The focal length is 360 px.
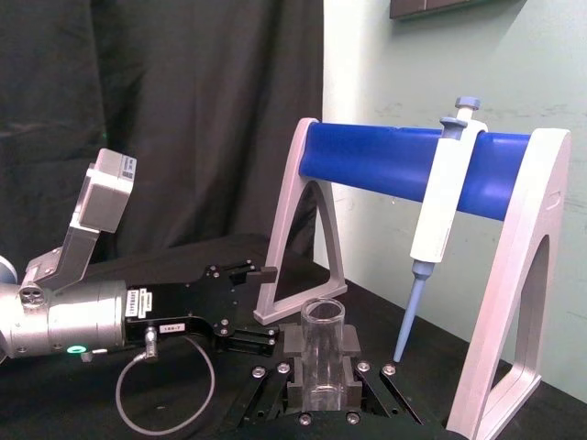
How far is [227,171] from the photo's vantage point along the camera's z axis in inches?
31.76

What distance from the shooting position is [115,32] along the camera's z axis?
2.114 feet

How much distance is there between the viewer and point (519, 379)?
38.6 cm

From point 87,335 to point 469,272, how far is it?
0.740 m

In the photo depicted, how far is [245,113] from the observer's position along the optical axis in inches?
30.71

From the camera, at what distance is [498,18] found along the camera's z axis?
62.3 centimetres

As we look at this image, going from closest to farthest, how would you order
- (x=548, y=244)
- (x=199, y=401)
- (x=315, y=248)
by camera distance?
1. (x=548, y=244)
2. (x=199, y=401)
3. (x=315, y=248)

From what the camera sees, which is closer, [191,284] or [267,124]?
[191,284]

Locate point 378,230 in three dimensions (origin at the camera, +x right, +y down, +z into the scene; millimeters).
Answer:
(233, 27, 983)

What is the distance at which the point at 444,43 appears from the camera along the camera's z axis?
70.8 centimetres

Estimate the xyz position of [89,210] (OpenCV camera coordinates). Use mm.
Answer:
(-129, -7, 228)

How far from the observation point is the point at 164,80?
2.327 feet

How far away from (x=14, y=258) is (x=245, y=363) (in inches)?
19.54

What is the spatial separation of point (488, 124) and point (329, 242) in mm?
392

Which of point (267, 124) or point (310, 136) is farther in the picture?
point (267, 124)

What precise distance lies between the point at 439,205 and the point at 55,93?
2.119ft

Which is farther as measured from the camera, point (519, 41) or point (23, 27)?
point (519, 41)

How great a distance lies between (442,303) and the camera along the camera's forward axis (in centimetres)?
85.7

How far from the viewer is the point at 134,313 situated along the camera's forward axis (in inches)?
12.07

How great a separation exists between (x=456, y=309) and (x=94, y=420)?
2.448 feet

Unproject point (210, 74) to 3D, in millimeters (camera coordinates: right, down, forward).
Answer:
(-168, -299, 734)

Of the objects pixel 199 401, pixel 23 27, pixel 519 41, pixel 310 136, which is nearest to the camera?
pixel 199 401

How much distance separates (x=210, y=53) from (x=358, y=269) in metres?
0.702
